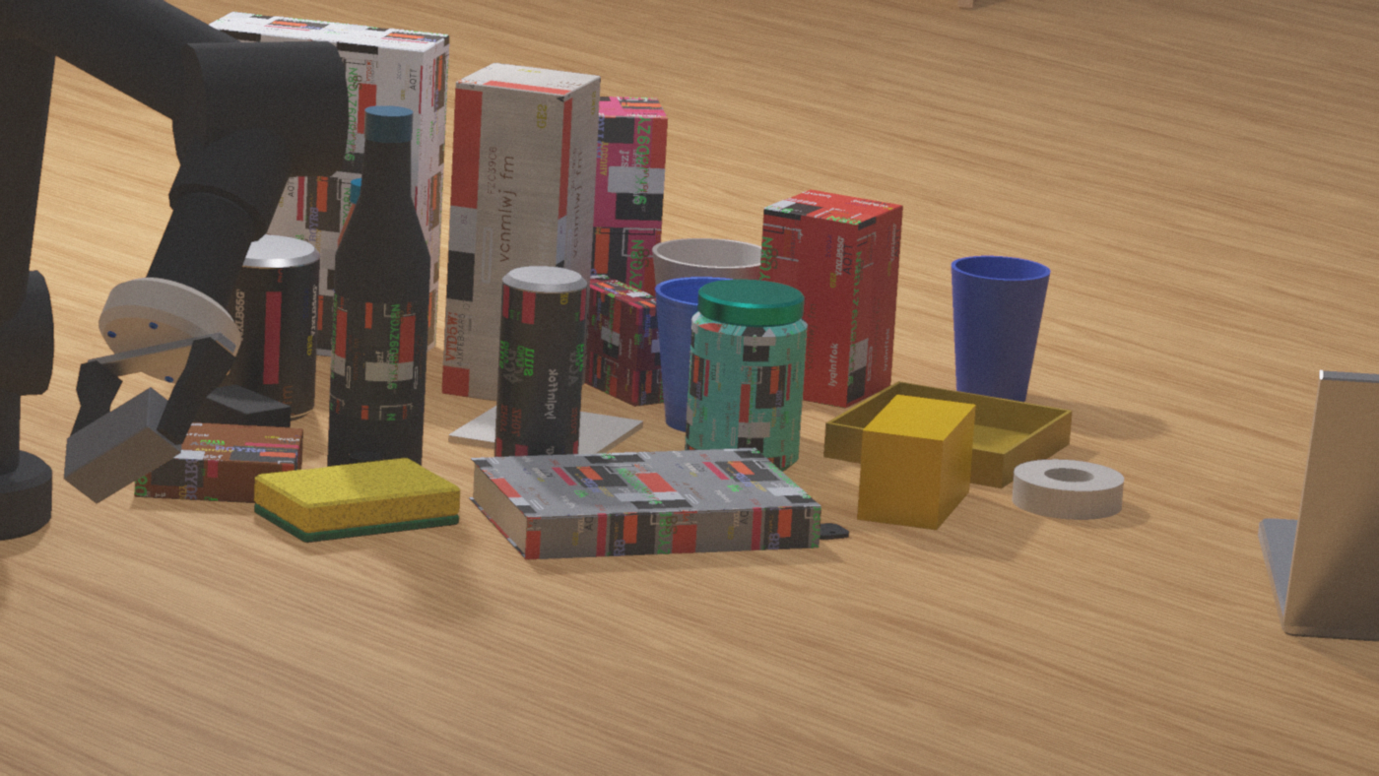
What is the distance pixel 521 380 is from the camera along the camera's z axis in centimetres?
319.0

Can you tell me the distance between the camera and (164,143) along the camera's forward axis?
4.10 metres

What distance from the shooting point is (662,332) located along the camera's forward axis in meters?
3.35

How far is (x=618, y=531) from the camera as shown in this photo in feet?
10.11

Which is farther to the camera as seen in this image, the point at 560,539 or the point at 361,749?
the point at 560,539

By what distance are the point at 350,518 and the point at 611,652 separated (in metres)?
0.25

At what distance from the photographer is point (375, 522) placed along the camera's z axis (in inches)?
121.97

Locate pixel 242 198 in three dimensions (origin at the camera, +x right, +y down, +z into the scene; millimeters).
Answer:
(-242, -103, 2772)

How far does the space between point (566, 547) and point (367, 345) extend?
209mm

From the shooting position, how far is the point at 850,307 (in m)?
3.42

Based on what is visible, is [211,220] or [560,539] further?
[560,539]

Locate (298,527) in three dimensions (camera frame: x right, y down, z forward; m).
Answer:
(-0.235, 0.084, 3.080)

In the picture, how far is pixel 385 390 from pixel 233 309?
0.16 metres

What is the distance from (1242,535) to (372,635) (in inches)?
23.74

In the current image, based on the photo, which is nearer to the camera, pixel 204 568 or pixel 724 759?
pixel 724 759

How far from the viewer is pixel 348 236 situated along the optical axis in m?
3.19

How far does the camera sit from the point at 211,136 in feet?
9.13
